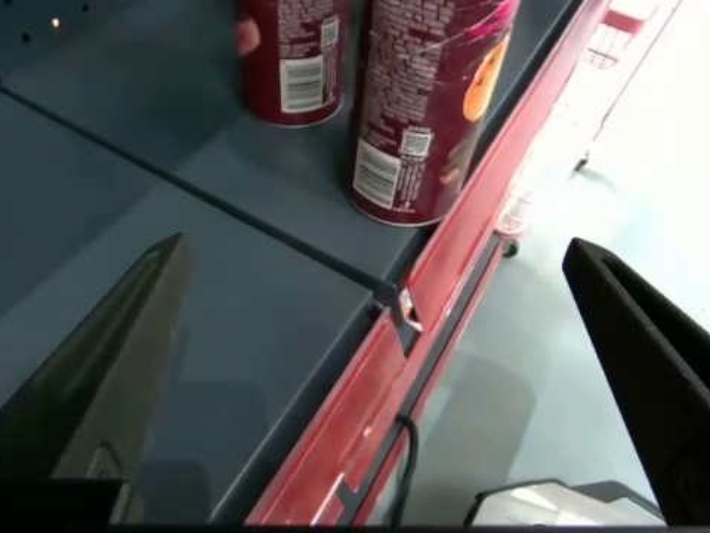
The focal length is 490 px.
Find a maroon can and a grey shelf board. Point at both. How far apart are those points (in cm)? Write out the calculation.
Maroon can: pixel (435, 45), depth ≈ 18.4 cm
Grey shelf board: pixel (17, 215), depth ≈ 26.2 cm
Difference across the image ≈ 21.7 cm
Depth difference = 26.2 - 18.4 = 7.8 cm
Total distance = √(difference across the image² + depth difference²) = √(21.7² + 7.8²) = 23.1 cm
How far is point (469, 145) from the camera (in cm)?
23.5
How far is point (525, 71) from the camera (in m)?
0.36
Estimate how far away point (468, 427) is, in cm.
115.4
